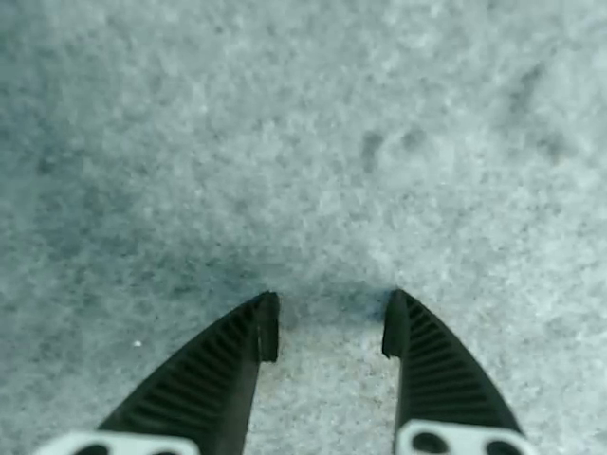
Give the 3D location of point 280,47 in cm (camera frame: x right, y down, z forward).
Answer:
(-0.8, -4.1, 9.7)

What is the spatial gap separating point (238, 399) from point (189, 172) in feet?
0.179

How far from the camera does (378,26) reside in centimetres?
9.6

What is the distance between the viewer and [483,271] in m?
0.118

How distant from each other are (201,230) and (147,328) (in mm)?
34

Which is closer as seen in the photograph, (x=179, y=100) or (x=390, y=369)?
(x=179, y=100)

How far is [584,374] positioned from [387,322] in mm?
67

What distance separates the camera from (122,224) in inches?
4.33

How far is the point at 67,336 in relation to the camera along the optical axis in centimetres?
12.2

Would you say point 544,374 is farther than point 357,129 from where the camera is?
Yes

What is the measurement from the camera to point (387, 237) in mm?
114

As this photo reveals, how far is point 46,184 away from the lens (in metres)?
0.106

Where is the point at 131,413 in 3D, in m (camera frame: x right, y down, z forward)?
(-0.034, 0.034, 0.079)

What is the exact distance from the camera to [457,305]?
0.122 meters

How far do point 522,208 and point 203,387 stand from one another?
0.292ft

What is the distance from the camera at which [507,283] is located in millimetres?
120

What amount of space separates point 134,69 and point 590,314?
0.137 meters

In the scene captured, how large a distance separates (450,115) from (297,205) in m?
0.044

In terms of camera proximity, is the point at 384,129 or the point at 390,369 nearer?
the point at 384,129

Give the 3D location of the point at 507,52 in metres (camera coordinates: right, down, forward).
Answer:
(0.044, -0.040, 0.099)

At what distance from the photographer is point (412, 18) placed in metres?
0.096
